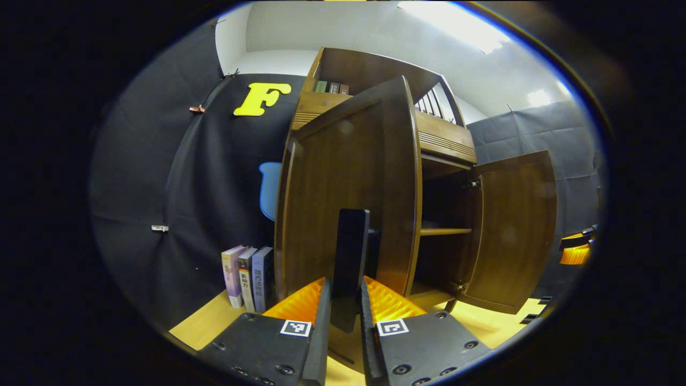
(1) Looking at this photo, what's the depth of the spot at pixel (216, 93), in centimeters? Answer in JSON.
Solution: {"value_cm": 67.4}
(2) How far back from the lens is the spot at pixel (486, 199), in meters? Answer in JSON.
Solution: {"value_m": 0.381}
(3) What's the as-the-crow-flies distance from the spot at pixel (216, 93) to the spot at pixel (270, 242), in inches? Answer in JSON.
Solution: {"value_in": 43.2}
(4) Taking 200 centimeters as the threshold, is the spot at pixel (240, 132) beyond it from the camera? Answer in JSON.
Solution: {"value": false}
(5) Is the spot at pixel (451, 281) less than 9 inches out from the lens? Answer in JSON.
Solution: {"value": false}
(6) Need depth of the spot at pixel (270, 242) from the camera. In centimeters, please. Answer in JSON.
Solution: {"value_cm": 75.3}
